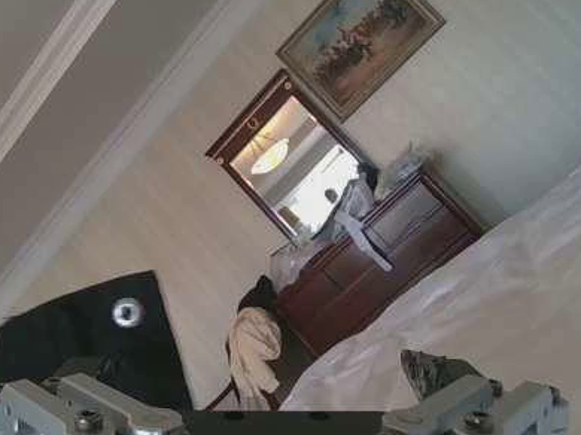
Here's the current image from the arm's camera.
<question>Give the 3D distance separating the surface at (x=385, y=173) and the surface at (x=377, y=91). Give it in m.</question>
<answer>Approximately 0.63 m.</answer>
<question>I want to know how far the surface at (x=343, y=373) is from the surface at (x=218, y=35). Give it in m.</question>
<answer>Approximately 2.93 m.</answer>
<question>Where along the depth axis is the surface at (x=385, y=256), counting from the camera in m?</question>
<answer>Approximately 3.18 m.</answer>
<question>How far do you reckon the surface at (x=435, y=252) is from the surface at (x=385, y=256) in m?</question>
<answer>Approximately 0.26 m.</answer>
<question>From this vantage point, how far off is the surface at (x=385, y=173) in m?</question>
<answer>Approximately 3.21 m.</answer>
